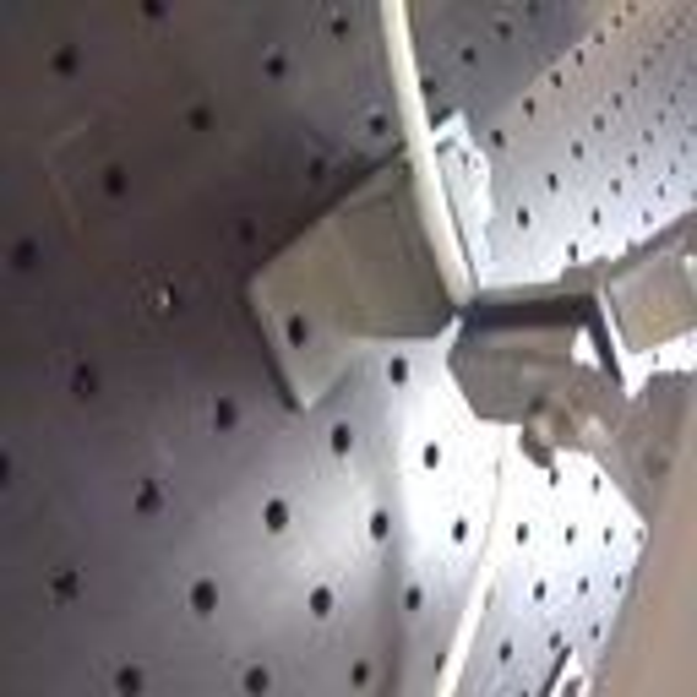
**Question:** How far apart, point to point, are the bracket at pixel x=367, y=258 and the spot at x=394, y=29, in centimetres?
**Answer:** 4.4 centimetres or so.

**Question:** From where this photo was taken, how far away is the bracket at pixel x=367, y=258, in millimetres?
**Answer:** Somewhere near 145 millimetres.

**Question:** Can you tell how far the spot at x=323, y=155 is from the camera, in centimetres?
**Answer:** It's roughly 15.2 centimetres from the lens.

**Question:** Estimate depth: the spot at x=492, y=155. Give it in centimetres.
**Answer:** Roughly 19.3 centimetres.

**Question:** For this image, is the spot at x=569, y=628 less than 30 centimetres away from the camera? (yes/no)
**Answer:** Yes

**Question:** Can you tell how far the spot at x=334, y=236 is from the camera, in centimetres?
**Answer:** Approximately 14.9 centimetres.

